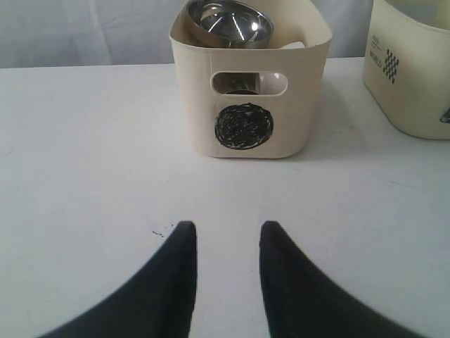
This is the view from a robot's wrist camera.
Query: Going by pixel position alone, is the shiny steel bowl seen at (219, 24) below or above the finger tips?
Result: In the photo, the shiny steel bowl seen at (219, 24) is above the finger tips.
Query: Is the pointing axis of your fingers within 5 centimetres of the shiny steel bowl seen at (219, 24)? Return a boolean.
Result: False
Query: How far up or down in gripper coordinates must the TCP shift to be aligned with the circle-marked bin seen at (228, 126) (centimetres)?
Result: Go 3.3 centimetres down.
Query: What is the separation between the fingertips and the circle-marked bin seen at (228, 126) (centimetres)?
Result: Estimated at 26.6 centimetres.
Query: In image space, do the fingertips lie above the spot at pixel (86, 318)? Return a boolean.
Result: True.
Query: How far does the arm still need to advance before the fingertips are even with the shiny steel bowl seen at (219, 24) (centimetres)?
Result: Roughly 41.0 centimetres.
